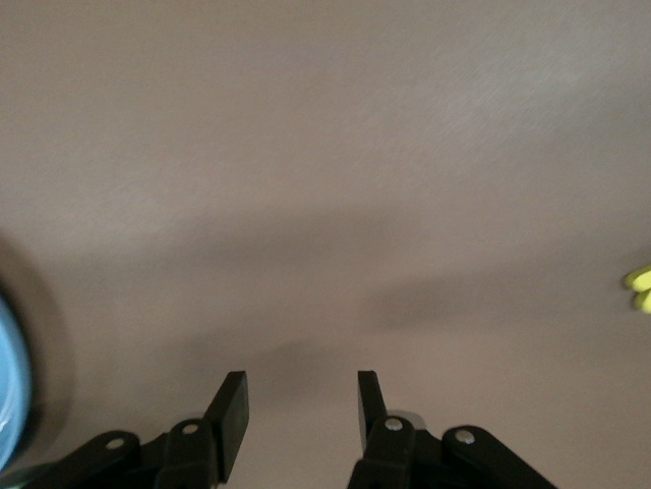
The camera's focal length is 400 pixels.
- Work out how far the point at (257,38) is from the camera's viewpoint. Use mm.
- 212 millimetres from the camera.
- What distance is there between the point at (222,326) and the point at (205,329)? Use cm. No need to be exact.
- 1 centimetre
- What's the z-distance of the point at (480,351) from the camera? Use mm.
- I'd say 231 millimetres.
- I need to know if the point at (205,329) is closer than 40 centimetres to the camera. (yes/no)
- yes
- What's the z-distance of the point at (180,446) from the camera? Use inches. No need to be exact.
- The depth is 4 inches.
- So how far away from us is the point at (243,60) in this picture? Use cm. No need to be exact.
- Roughly 21 centimetres from the viewpoint.
